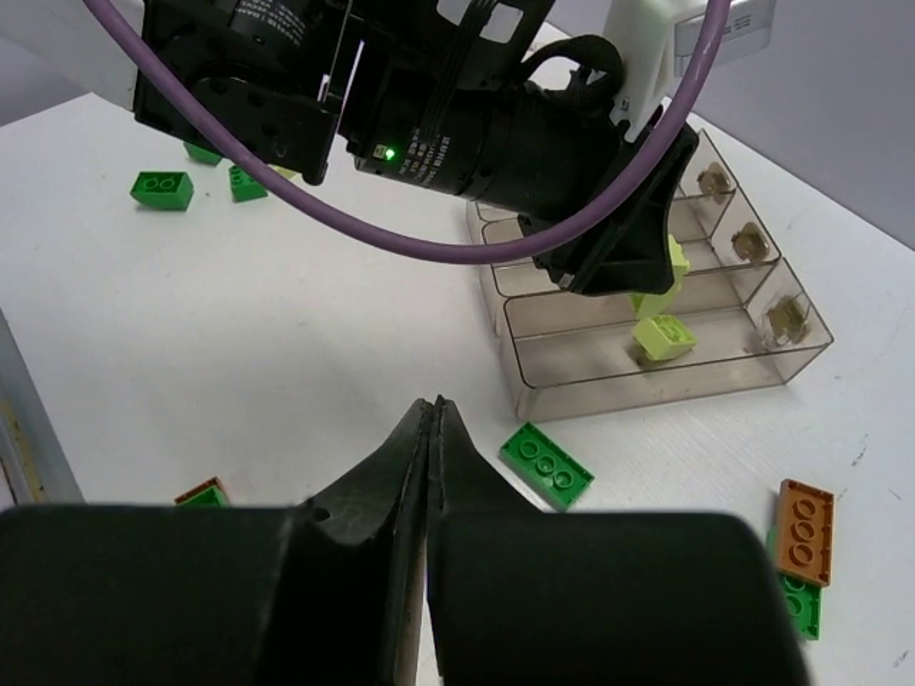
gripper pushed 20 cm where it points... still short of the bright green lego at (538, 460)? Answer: no
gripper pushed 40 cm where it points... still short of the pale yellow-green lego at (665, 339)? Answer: no
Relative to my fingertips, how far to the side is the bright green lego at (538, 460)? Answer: My estimate is 6.4 cm right.
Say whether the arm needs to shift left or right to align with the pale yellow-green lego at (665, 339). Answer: Right for the pale yellow-green lego at (665, 339).
